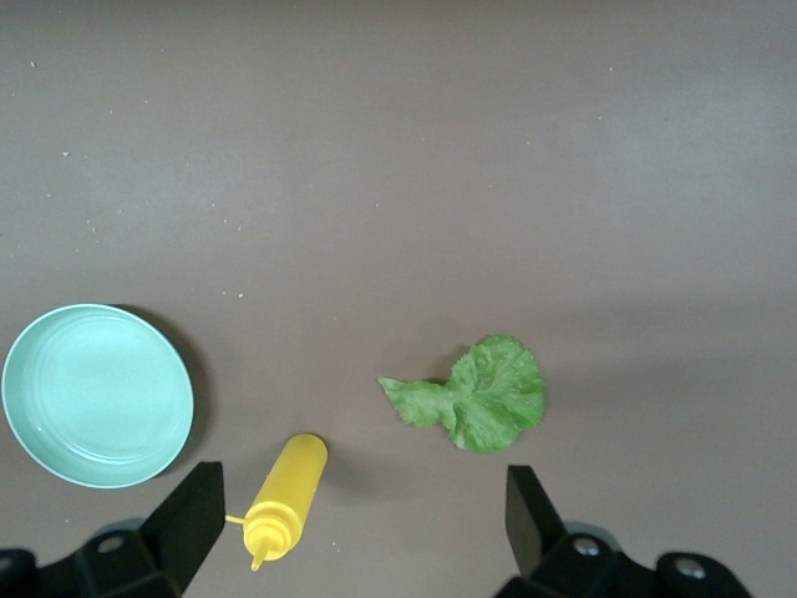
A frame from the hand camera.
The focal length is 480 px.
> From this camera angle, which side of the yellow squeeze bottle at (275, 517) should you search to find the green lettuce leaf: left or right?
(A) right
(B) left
A
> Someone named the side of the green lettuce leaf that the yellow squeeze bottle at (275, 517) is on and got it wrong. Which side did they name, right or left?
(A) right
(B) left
A
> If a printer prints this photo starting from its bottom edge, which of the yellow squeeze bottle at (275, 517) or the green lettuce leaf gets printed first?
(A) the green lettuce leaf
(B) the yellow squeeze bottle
B
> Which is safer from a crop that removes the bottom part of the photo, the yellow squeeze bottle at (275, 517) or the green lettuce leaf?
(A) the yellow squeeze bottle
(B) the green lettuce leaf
B
